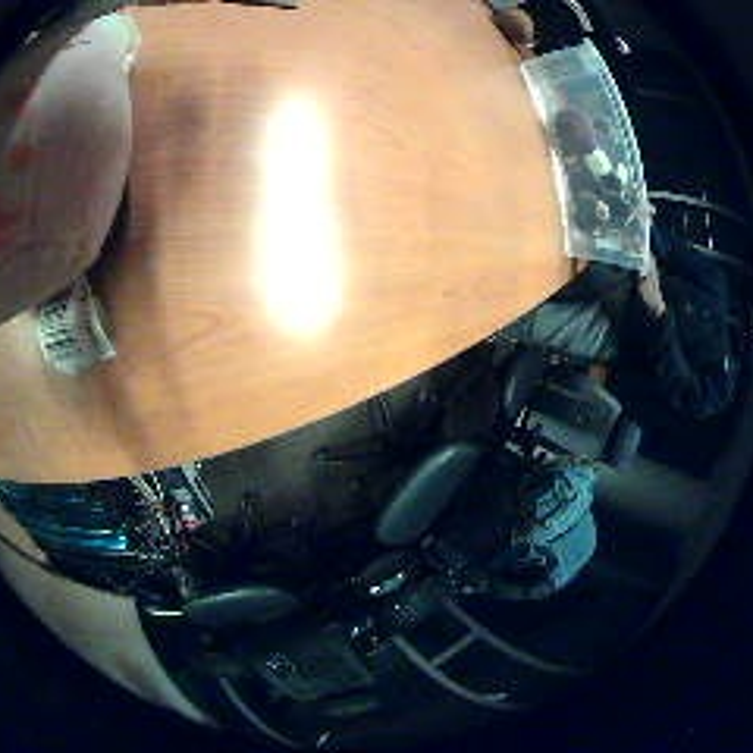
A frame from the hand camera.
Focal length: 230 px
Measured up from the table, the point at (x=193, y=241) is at 0.0 inches.
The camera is 4.9 inches above the table.
